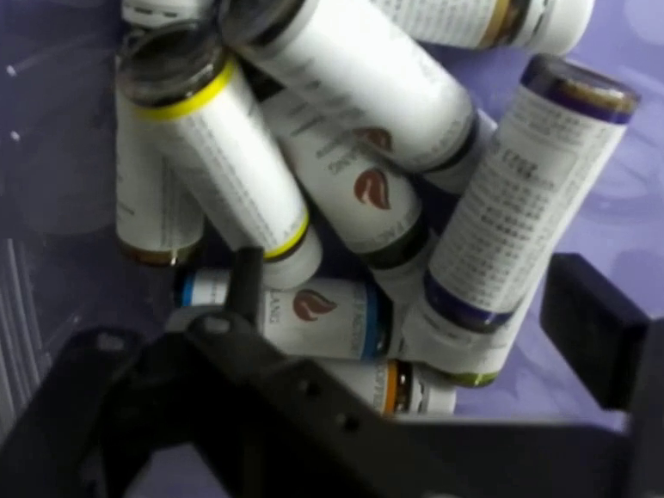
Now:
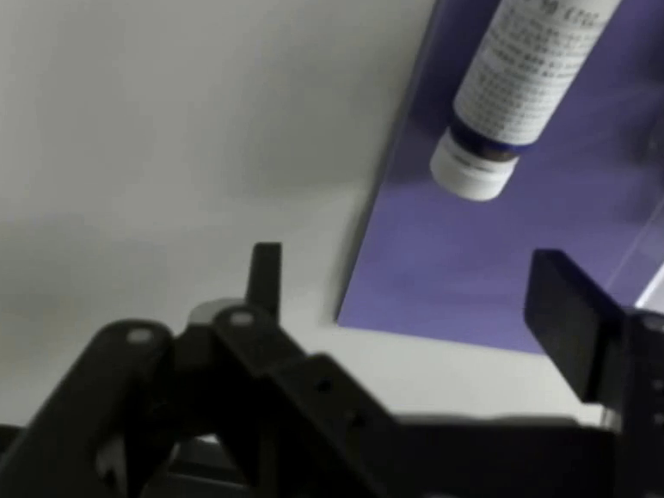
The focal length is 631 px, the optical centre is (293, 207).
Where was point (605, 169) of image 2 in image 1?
hidden
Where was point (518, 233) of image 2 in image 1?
hidden
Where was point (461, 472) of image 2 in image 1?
on the gripper
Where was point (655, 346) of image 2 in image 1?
on the gripper
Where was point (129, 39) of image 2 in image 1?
out of view
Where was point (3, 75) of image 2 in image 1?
out of view
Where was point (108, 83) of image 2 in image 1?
out of view
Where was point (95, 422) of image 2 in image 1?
on the gripper
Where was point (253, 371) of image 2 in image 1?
on the gripper
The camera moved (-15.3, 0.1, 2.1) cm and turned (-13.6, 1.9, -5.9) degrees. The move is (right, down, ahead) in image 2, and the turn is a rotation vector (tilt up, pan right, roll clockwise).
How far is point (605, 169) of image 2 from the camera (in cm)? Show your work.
In image 1: hidden, so can't triangulate
Depth ~ 19.6 cm
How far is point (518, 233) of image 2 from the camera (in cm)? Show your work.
In image 1: hidden, so can't triangulate
Depth ~ 21.7 cm
